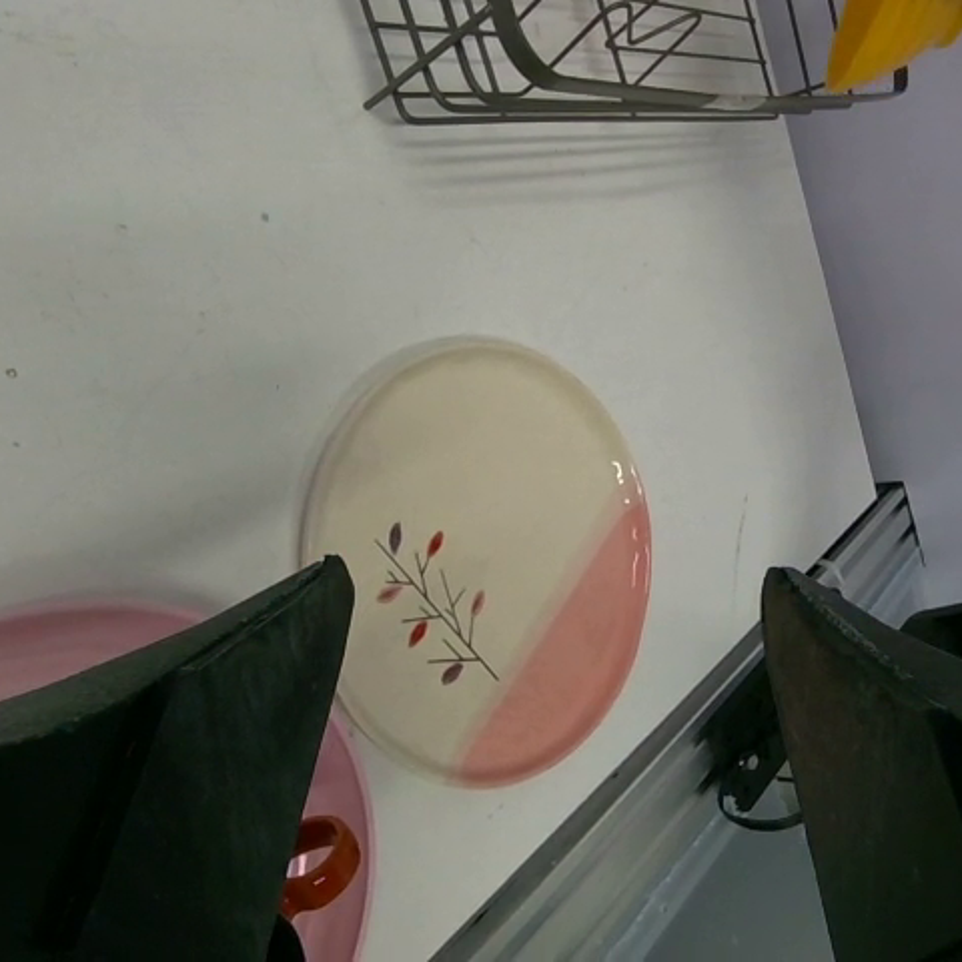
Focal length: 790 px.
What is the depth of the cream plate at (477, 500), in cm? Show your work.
True size ≈ 21.0 cm
Opposite edges: (426, 350), (538, 772)
Size in the image = √((538 − 426)² + (772 − 350)²) = 437 px
Distance from the camera = focal length × true size ÷ size in the image = 790 × 21.0 ÷ 437 = 38.0 cm
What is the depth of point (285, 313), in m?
0.317
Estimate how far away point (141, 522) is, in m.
0.272
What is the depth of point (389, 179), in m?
0.358
